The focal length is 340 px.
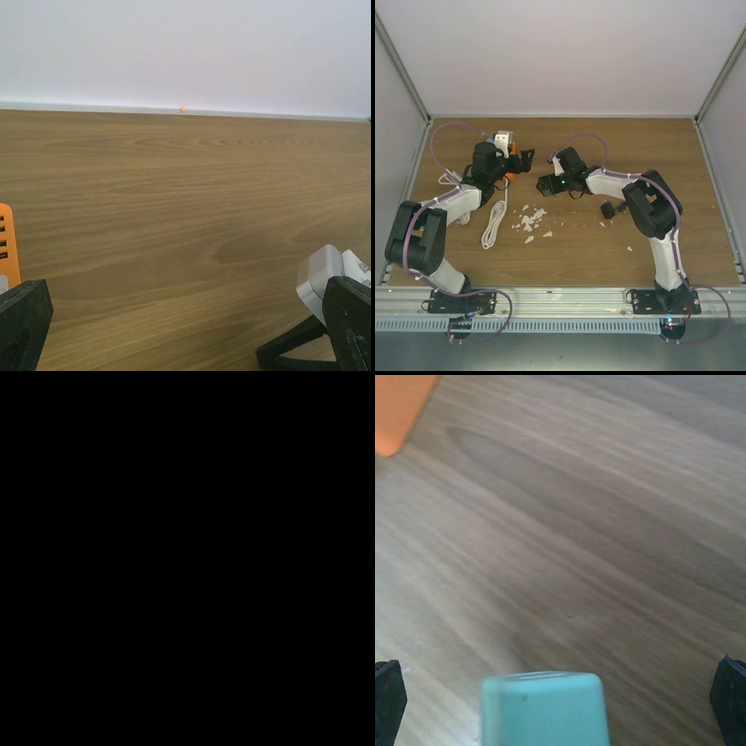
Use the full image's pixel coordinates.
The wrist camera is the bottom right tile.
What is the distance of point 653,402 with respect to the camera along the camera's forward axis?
120 millimetres

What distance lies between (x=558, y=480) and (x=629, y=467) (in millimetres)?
27

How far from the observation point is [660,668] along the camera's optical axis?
0.341 ft

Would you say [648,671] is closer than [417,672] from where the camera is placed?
Yes

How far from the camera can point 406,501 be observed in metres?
0.153

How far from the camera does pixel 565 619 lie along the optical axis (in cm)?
11.7

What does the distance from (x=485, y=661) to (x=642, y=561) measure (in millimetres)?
67

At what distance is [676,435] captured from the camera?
0.115 m

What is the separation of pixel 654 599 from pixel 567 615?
3.0 cm

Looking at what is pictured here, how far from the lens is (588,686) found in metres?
0.077

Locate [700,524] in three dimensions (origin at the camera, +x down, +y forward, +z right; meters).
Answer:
(-0.011, 0.107, 0.044)

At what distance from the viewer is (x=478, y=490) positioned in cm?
14.0

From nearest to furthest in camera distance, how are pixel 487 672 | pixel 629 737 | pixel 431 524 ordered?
pixel 629 737
pixel 487 672
pixel 431 524

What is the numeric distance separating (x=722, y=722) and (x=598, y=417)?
0.108 metres

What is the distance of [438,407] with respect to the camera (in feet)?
0.514

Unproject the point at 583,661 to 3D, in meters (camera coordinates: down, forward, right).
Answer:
(0.034, 0.112, 0.008)

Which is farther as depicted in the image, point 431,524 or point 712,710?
point 431,524
